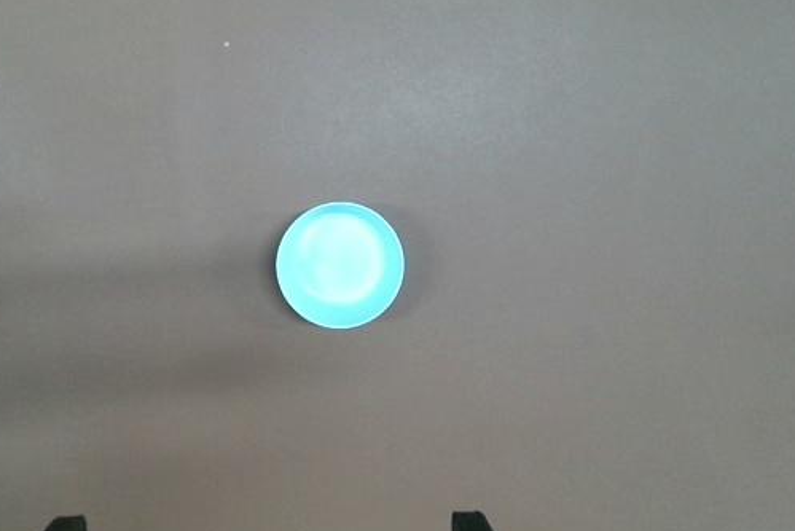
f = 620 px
teleop here, will the blue bowl fit between the pads at 18 centimeters open? Answer yes or no.
Answer:
yes
Find the depth of the blue bowl. Round it.
Answer:
61 centimeters
